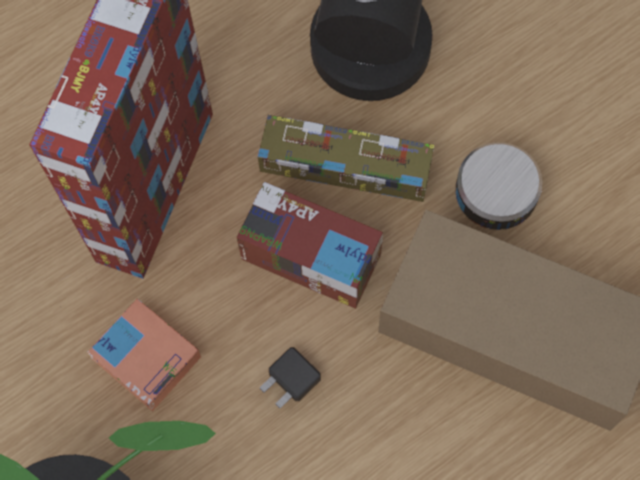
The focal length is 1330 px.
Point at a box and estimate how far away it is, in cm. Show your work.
Location: (517, 320)
Opposite edges: (495, 381), (547, 259)
Span in the image = sqrt((547 - 495)^2 + (381 - 259)^2) = 133 px
Physical span ≈ 12.8 cm
Depth = focal length * physical span / span in the image = 1330 * 12.8 / 133 = 128.0 cm
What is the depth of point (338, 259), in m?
1.265
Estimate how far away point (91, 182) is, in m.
1.091
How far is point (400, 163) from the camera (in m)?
1.328
